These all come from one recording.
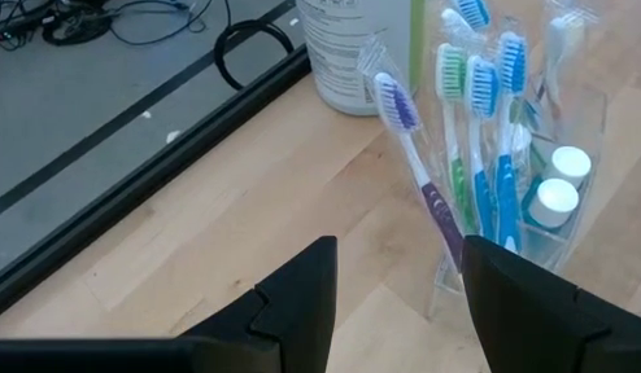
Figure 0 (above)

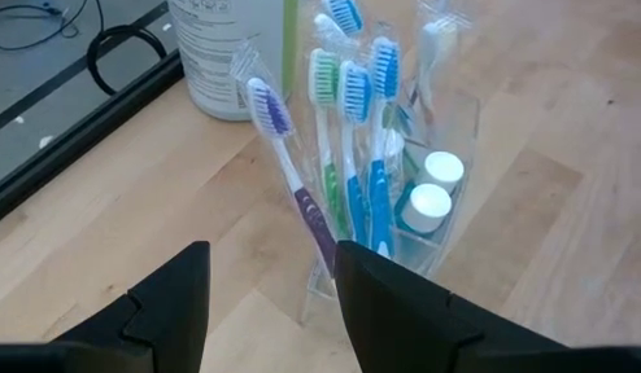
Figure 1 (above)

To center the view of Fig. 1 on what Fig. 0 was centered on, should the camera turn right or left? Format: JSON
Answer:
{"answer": "left"}
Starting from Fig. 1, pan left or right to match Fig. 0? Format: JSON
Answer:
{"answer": "left"}
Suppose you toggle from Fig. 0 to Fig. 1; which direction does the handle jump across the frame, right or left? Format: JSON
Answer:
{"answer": "left"}
